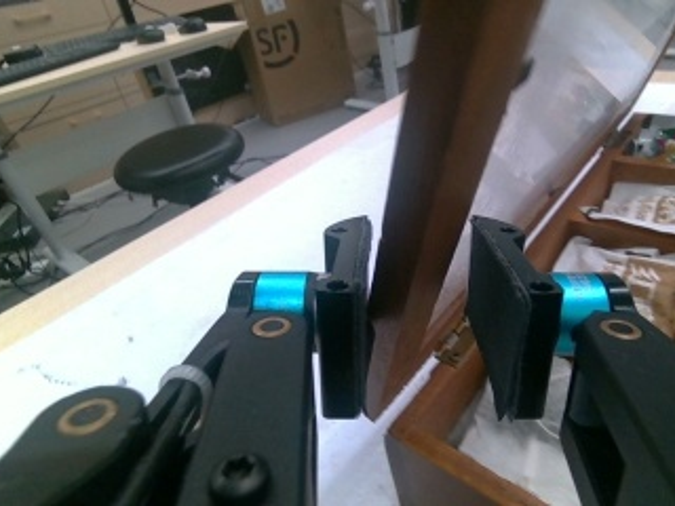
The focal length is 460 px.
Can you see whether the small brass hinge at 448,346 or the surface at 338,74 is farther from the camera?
surface at 338,74

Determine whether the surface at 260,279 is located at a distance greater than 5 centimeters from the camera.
yes

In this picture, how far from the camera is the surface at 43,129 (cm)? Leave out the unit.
187.4

